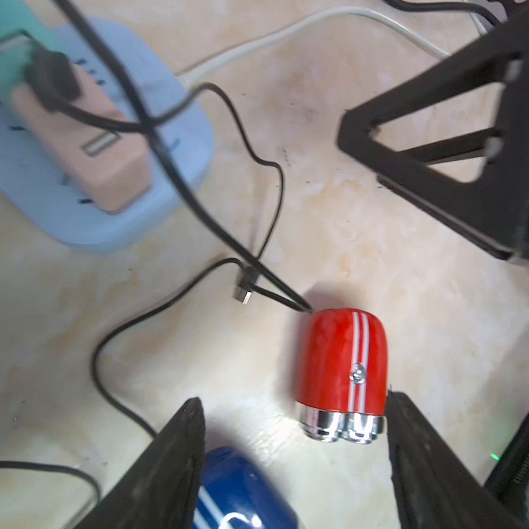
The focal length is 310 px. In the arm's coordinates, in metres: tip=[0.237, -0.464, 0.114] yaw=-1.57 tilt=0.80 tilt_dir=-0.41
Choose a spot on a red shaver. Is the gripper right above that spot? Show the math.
Red shaver: pixel (342, 373)
Spot straight below the gripper: (229, 375)
Error right in the image ≈ 0.058 m
Error up in the image ≈ 0.001 m
Image right, in the arm's axes = (cos(yaw), sin(yaw)) = (cos(-1.57), sin(-1.57)) = (0.001, -1.000)
Image up, in the arm's axes = (-sin(yaw), cos(yaw)) = (1.000, 0.001)
Move = error right * image right + error up * image up = 0.058 * (0.001, -1.000) + 0.001 * (1.000, 0.001) = (0.001, -0.058) m
New position = tip + move = (0.237, -0.464) + (0.001, -0.058) = (0.238, -0.522) m
Distance to move = sqrt(0.001^2 + (-0.058)^2) = 0.058 m
Lined up (within 0.02 m)? 0.058 >= 0.02, so no
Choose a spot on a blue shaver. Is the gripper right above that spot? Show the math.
Blue shaver: pixel (239, 493)
Spot straight below the gripper: (229, 375)
Error right in the image ≈ 0.001 m
Error up in the image ≈ -0.047 m
Image right, in the arm's axes = (cos(yaw), sin(yaw)) = (cos(-1.57), sin(-1.57)) = (0.001, -1.000)
Image up, in the arm's axes = (-sin(yaw), cos(yaw)) = (1.000, 0.001)
Move = error right * image right + error up * image up = 0.001 * (0.001, -1.000) + (-0.047) * (1.000, 0.001) = (-0.047, -0.001) m
New position = tip + move = (0.237, -0.464) + (-0.047, -0.001) = (0.190, -0.465) m
Distance to move = sqrt((-0.047)^2 + (-0.001)^2) = 0.047 m
Lined up (within 0.02 m)? 0.047 >= 0.02, so no
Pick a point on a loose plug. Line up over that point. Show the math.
Loose plug: pixel (243, 293)
Spot straight below the gripper: (229, 375)
Error right in the image ≈ 0.006 m
Error up in the image ≈ 0.046 m
Image right, in the arm's axes = (cos(yaw), sin(yaw)) = (cos(-1.57), sin(-1.57)) = (0.001, -1.000)
Image up, in the arm's axes = (-sin(yaw), cos(yaw)) = (1.000, 0.001)
Move = error right * image right + error up * image up = 0.006 * (0.001, -1.000) + 0.046 * (1.000, 0.001) = (0.046, -0.006) m
New position = tip + move = (0.237, -0.464) + (0.046, -0.006) = (0.283, -0.470) m
Distance to move = sqrt(0.046^2 + (-0.006)^2) = 0.046 m
Already lined up (within 0.02 m)? 0.046 >= 0.02, so no
